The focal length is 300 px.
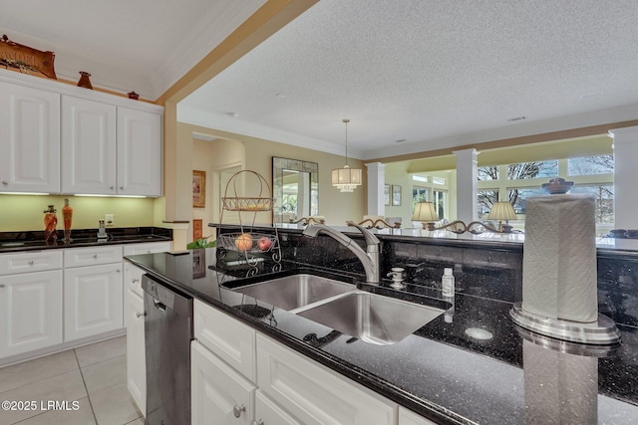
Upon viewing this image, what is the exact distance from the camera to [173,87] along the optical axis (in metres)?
3.04

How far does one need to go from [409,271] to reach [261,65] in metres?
2.69

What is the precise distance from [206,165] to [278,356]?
583cm

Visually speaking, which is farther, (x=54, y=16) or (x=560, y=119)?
(x=560, y=119)

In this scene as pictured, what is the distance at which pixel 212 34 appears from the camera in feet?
7.87

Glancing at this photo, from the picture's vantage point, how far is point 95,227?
10.2 feet

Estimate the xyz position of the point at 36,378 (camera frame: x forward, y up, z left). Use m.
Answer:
(2.07, -1.16, 1.98)

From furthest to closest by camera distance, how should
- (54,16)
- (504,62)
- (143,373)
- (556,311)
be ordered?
(504,62), (54,16), (143,373), (556,311)

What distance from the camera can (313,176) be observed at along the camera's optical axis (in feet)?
19.8

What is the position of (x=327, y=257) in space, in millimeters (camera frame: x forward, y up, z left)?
(1514, -229, -43)

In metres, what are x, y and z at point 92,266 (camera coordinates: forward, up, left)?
(2.57, -0.47, 1.97)

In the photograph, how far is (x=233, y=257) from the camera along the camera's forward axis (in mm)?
1802

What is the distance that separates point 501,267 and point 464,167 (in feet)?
17.6

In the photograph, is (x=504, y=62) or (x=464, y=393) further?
(x=504, y=62)

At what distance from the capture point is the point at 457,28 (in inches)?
95.3

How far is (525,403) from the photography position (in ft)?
1.47

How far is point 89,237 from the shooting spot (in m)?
3.04

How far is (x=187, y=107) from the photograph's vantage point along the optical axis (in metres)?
4.20

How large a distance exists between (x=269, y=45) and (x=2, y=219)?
284 centimetres

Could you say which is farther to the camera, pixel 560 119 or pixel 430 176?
pixel 430 176

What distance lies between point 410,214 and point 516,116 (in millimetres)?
4638

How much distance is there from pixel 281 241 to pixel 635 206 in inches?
203

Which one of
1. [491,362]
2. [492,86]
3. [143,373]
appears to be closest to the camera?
[491,362]
